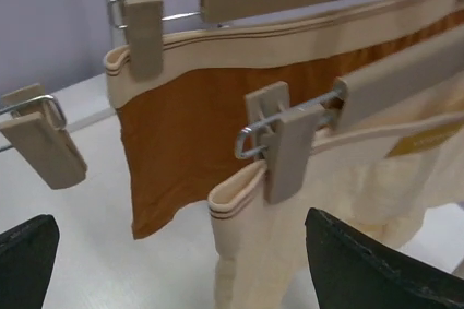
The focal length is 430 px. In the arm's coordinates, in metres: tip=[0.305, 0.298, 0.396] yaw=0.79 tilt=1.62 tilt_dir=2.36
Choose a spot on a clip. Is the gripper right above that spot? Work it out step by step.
Clip: pixel (286, 137)
Where the gripper would land: below the image
Offset right in the image ≈ 0.041 m
Offset up in the image ≈ 0.038 m
Image right, in the arm's axes = (cos(yaw), sin(yaw)) = (cos(0.79), sin(0.79)) = (0.704, 0.710)
Image up, in the arm's axes = (-sin(yaw), cos(yaw)) = (-0.710, 0.704)
Move = offset right × image right + offset up × image up = 0.041 × (0.704, 0.710) + 0.038 × (-0.710, 0.704) = (0.002, 0.056) m
New position = tip + move = (0.305, 0.298) + (0.002, 0.056) = (0.307, 0.354) m
Distance to move = √(0.002² + 0.056²) = 0.056 m
Lined up (within 0.02 m)? 0.056 ≥ 0.02, so no
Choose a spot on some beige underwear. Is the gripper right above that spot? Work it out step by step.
Beige underwear: pixel (437, 150)
Where the gripper would land: below the image
Offset right in the image ≈ 0.154 m
Offset up in the image ≈ 0.093 m
Image right, in the arm's axes = (cos(yaw), sin(yaw)) = (cos(0.79), sin(0.79)) = (0.704, 0.710)
Image up, in the arm's axes = (-sin(yaw), cos(yaw)) = (-0.710, 0.704)
Move = offset right × image right + offset up × image up = 0.154 × (0.704, 0.710) + 0.093 × (-0.710, 0.704) = (0.042, 0.175) m
New position = tip + move = (0.305, 0.298) + (0.042, 0.175) = (0.347, 0.473) m
Distance to move = √(0.042² + 0.175²) = 0.180 m
Lined up (within 0.02 m)? 0.180 ≥ 0.02, so no
